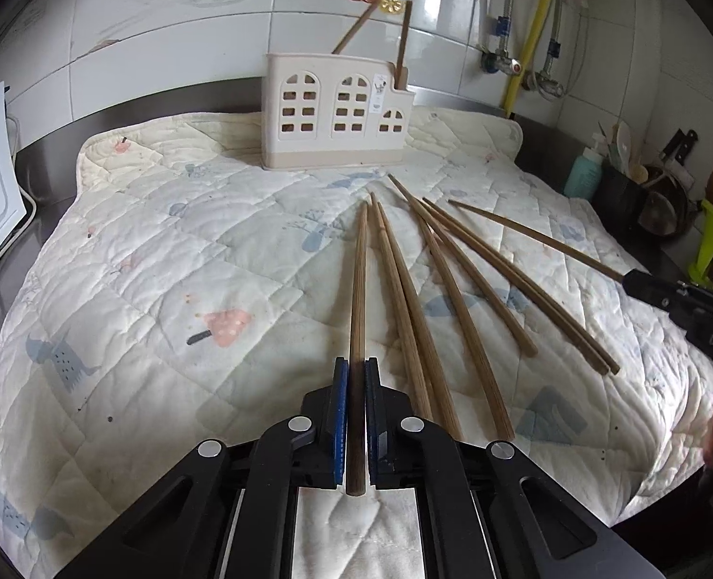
Query: The point at (543, 231) — depth (inches)?
Result: 11.3 inches
Query: The point at (501, 84) is how far from the camera (inches)?
Result: 16.6 inches
Query: Check which of the point at (400, 192) and the point at (590, 288) is farther from the camera.
Result: the point at (400, 192)
Query: Which is closest to the camera between the point at (527, 380) and the point at (577, 160)?
Result: the point at (527, 380)
Query: Is the camera more than 4 inches away from the point at (514, 508)? Answer yes or no.
Result: no
Query: How far are the point at (400, 192) and the point at (527, 380) from each other (inches)?
Result: 9.0 inches
